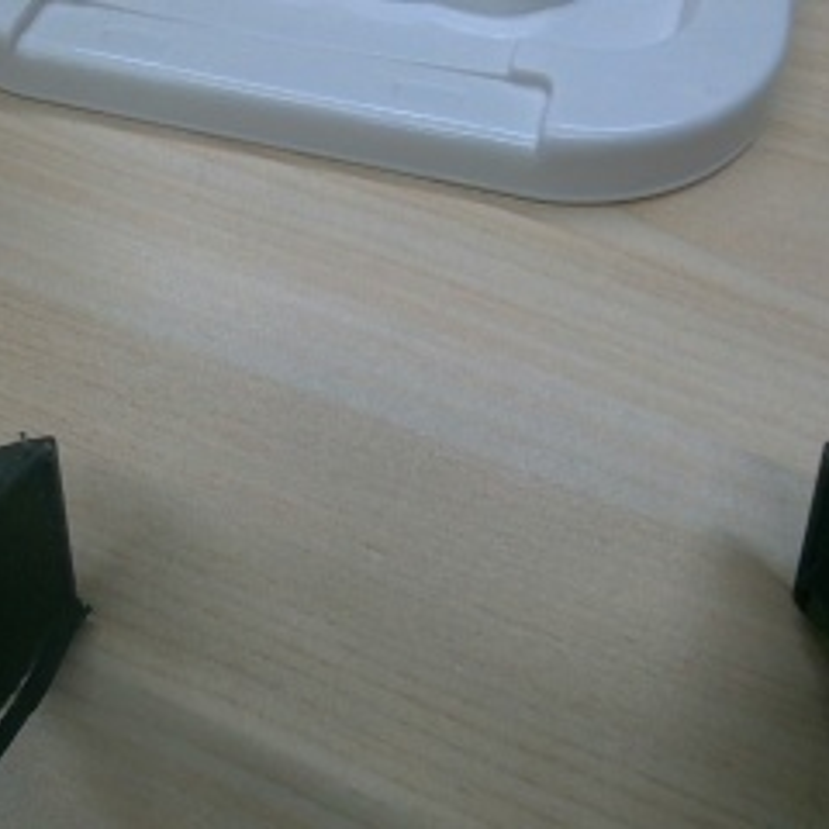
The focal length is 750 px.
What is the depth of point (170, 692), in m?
0.091
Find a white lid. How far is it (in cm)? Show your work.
Location: (540, 98)
Edges: (43, 100), (765, 100)
Apparent size = 765 - 43 = 722 px
True size ~ 12.6 cm
Depth = focal length * true size / apparent size = 750 * 12.6 / 722 = 13.1 cm
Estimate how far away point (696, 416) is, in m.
0.108
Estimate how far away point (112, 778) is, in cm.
8.7
